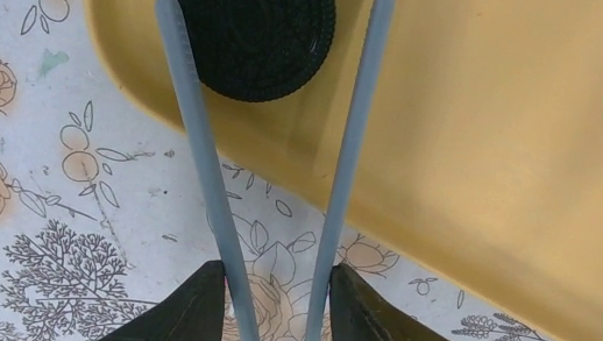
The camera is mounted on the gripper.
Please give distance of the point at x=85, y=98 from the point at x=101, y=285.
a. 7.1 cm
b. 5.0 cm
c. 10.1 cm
a
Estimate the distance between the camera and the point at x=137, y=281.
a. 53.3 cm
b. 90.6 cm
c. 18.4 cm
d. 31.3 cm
c
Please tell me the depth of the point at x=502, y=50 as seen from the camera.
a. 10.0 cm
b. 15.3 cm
b
